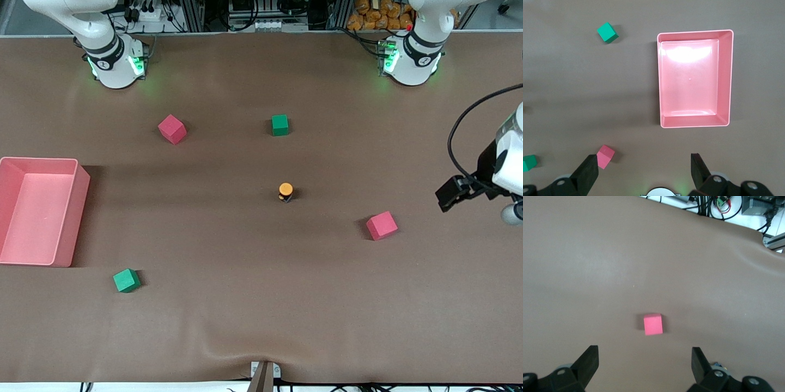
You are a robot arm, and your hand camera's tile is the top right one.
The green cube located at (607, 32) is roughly 2.1 inches across.
